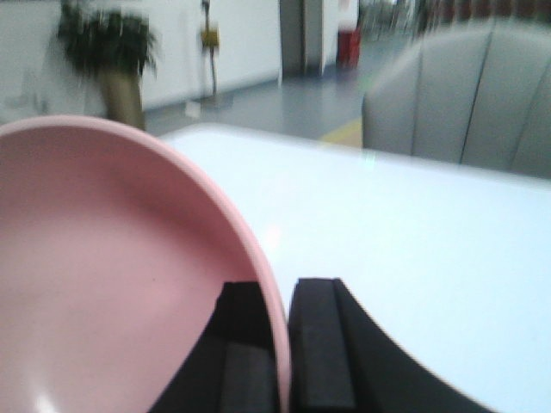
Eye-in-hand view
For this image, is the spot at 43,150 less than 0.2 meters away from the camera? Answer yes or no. yes
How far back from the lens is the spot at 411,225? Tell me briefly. Approximately 0.491 meters.
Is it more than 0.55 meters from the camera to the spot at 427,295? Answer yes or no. no
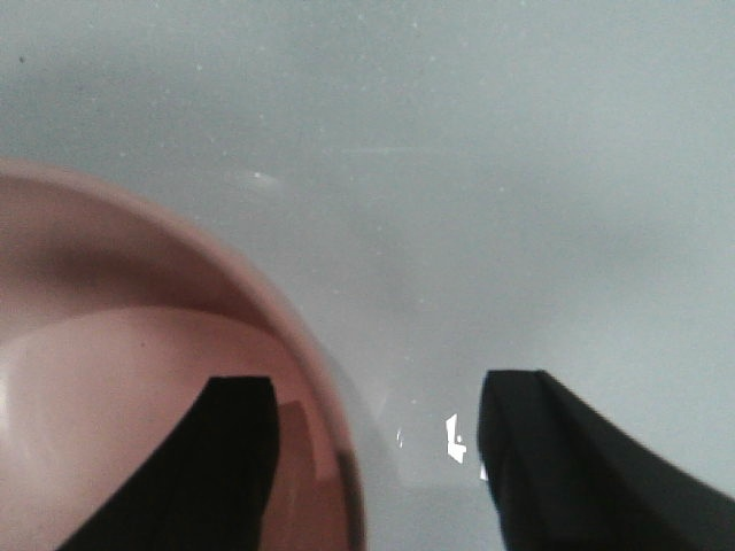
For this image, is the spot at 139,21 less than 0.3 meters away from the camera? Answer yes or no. yes
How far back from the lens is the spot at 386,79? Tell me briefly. Approximately 0.147 meters.
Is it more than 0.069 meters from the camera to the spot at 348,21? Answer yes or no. yes
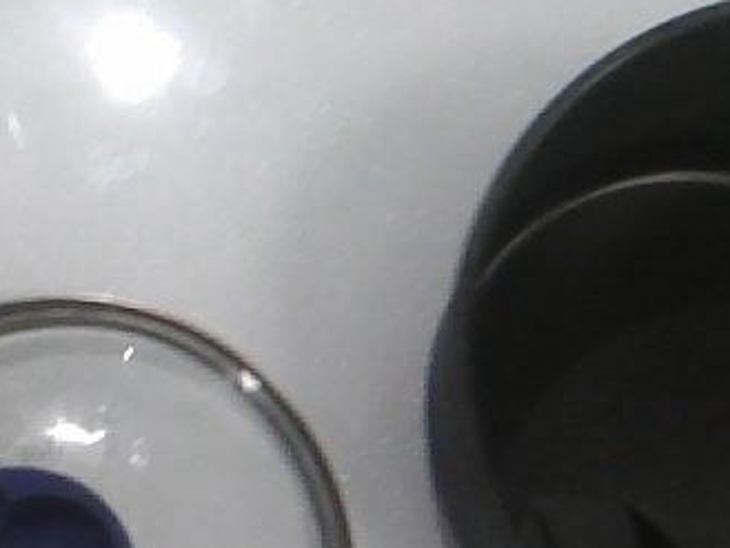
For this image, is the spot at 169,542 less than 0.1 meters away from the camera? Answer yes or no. no
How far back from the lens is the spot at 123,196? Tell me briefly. Approximately 0.332 meters.
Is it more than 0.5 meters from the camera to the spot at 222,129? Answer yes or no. no
